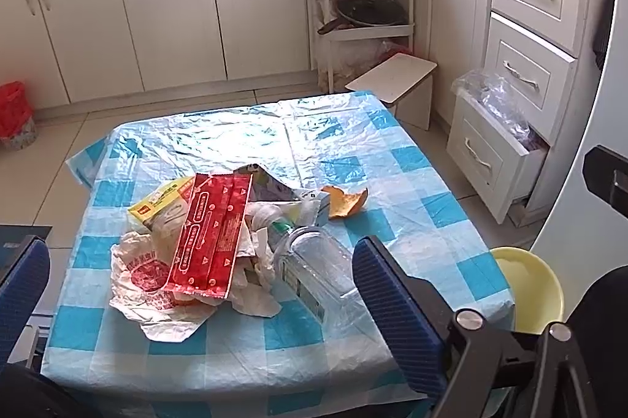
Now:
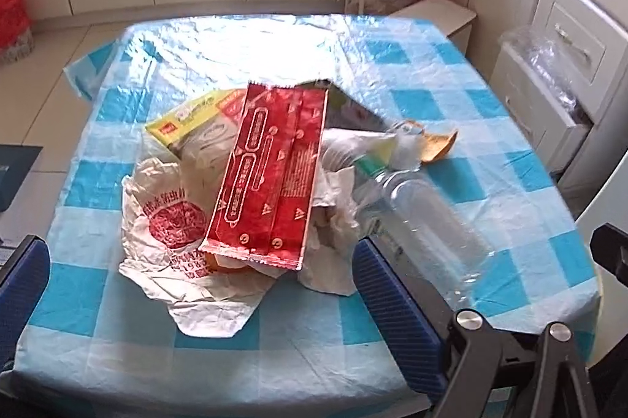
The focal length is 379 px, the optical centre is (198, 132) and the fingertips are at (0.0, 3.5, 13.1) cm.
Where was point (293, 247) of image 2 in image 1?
[222, 284]
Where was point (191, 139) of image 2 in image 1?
[158, 216]
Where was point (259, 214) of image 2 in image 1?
[200, 263]
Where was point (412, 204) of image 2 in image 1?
[309, 251]
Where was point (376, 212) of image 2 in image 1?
[283, 258]
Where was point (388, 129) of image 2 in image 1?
[297, 198]
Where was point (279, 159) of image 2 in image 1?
[215, 226]
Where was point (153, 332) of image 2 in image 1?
[134, 345]
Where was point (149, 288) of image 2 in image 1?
[128, 313]
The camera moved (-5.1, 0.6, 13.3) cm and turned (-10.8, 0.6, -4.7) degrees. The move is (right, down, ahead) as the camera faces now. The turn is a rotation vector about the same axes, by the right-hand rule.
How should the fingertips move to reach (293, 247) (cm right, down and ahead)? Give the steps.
In image 1: (222, 284)
Lens distortion: small
Corrected for the turn = (222, 284) rotated by (10.8, -0.6, 4.7) degrees = (208, 207)
Parallax in x = 208 - 293 = -85 px
Pixels from centre = 208 - 198 = 10 px
Depth = (focal length · move right - pixels from centre · move ahead) / parallax = (379 · (-5.1) - 10 · 13.3) / (-85) = (-1932.9 - 133) / (-85) = -2065.9 / (-85) = 24.3 cm
Right of the camera ≈ 6.4 cm
Down from the camera ≈ 7.7 cm
From the fingertips = (right, down, depth) - fingertips = (6.4, 7.7, 24.3) - (0.0, 3.5, 13.1) = (6.4, 4.2, 11.2) cm
Between the fingers? no
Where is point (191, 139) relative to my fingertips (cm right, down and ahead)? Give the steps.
In image 1: (158, 216)
Lens distortion: small
Corrected for the turn = (158, 216) rotated by (10.8, -0.6, 4.7) degrees = (151, 140)
Parallax in x = 151 - 191 = -40 px
Pixels from centre = 151 - 198 = -47 px
Depth = (focal length · move right - pixels from centre · move ahead) / parallax = (379 · (-5.1) - (-47) · 13.3) / (-40) = (-1932.9 - (-625.1)) / (-40) = -1307.8 / (-40) = 32.7 cm
Right of the camera = (x - centre x) · depth / focal length = (191 - 198) · 32.7 / 379 = -0.6 cm
Down from the camera = (y - centre y) · depth / focal length = (139 - 132) · 32.7 / 379 = 0.6 cm
From the fingertips = (right, down, depth) - fingertips = (-0.6, 0.6, 32.7) - (0.0, 3.5, 13.1) = (-0.6, -2.9, 19.6) cm
Between the fingers? no
